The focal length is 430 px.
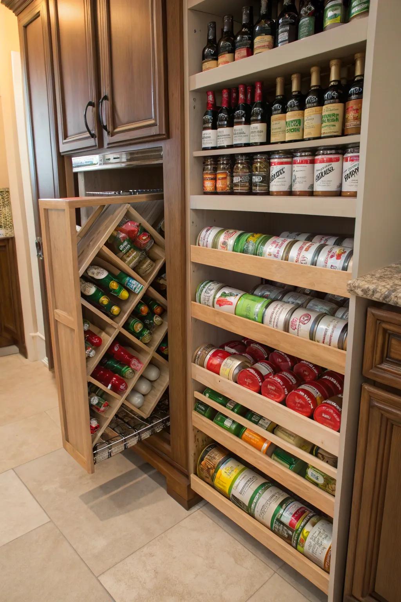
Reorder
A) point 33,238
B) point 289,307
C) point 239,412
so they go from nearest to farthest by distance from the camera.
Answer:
point 289,307, point 239,412, point 33,238

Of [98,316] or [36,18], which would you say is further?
[36,18]

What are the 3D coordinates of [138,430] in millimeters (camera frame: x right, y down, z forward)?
(-255, 528, 1748)

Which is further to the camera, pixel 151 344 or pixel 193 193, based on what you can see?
pixel 151 344

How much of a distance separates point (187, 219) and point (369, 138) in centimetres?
69

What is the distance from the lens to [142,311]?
169cm

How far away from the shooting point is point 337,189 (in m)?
1.10

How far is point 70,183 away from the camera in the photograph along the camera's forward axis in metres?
2.25

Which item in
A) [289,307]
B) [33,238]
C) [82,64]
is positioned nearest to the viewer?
[289,307]

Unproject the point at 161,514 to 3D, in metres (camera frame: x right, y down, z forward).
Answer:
(-0.15, 0.86, 1.72)

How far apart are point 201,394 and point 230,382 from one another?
7.6 inches

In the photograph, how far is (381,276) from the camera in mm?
1020

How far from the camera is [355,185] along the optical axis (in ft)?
3.44

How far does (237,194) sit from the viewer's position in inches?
54.3

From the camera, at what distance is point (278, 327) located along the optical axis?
4.21 feet

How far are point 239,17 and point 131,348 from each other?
1290 millimetres

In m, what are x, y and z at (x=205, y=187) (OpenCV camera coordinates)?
(0.02, -0.38, 1.45)

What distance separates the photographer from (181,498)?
1.76 metres

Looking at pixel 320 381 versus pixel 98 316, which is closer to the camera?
pixel 320 381

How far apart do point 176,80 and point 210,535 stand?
161 centimetres

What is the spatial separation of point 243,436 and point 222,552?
439mm

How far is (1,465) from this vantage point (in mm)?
2025

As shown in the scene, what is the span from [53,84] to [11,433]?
1.79 m
